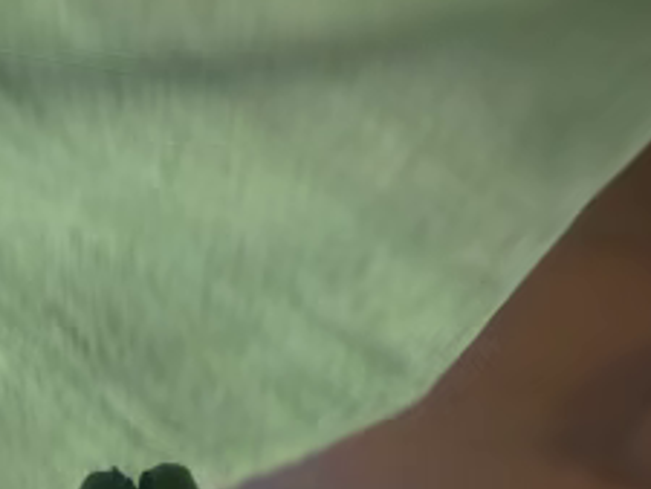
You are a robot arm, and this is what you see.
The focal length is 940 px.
Pixel 258,302 sits 24 cm from the camera.
In the real scene, pixel 583,180 and pixel 258,302 are separated by 8 cm, point to point.
The range from the camera to pixel 637,24 is 23 cm.
